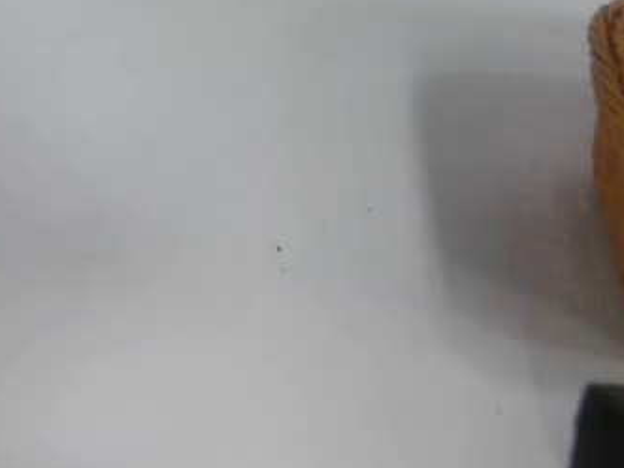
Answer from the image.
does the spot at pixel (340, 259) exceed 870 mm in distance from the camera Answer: no
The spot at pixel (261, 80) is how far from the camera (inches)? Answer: about 21.2 in
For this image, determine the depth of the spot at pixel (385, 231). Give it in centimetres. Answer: about 48.1 cm
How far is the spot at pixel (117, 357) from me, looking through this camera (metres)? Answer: about 0.416 m
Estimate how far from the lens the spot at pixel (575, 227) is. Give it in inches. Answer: about 19.6 in
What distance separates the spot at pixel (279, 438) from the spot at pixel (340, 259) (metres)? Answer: about 0.099 m
